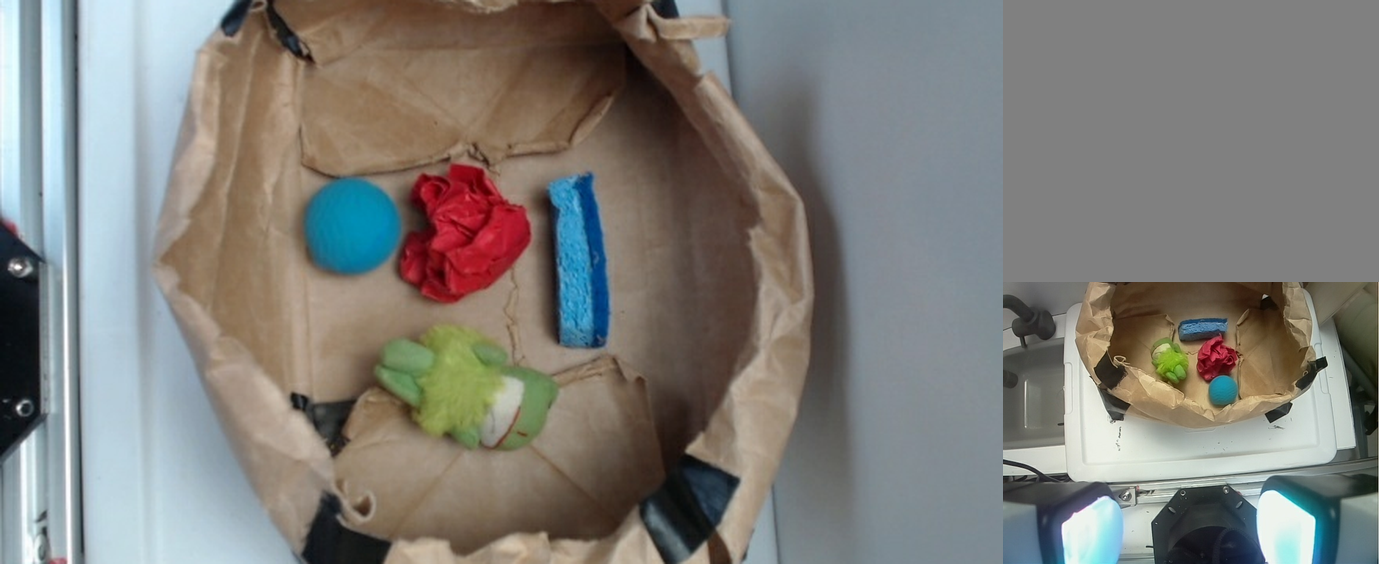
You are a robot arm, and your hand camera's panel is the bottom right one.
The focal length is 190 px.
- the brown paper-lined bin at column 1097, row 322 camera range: 19.3 centimeters
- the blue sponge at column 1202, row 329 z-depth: 27.2 centimeters
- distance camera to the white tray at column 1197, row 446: 28.9 centimeters
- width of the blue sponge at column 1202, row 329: 2.7 centimeters
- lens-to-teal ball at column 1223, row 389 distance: 26.5 centimeters
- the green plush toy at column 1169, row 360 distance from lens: 25.2 centimeters
